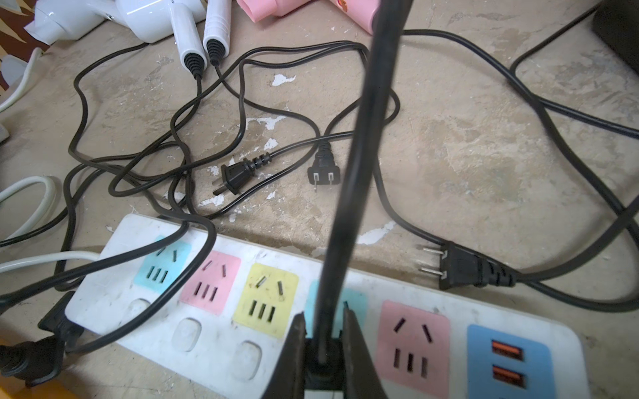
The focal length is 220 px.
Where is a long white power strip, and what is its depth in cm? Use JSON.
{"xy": [451, 346], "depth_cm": 11.1}
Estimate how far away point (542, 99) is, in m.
0.197
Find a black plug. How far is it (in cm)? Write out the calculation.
Position in the image: (324, 171)
Edges: (318, 150), (326, 184)
Size in the image = sqrt((326 - 318)^2 + (184 - 150)^2) = 35 px
Real size ≈ 3.1 cm
Depth = focal length * real size / size in the image = 220 * 3.1 / 35 = 19.5 cm
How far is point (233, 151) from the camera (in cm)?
24.1
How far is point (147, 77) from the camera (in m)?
0.347
